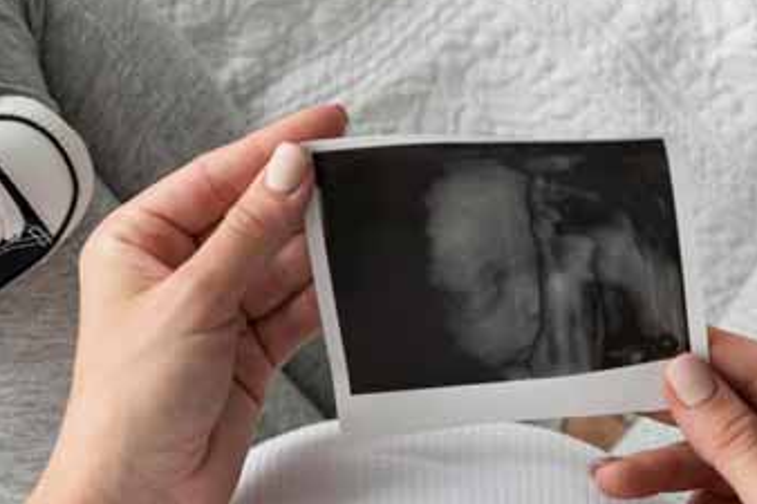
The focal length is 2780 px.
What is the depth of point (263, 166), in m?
0.741
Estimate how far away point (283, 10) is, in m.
1.003
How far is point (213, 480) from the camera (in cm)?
73.2
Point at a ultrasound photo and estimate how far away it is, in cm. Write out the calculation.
Location: (498, 276)
Endpoints: (314, 272), (686, 281)
Span in pixels = sqrt((686 - 314)^2 + (281 - 272)^2) = 372 px
Actual span: about 10.0 cm
Distance = focal length * actual span / span in pixels = 2780 * 10.0 / 372 = 74.7 cm
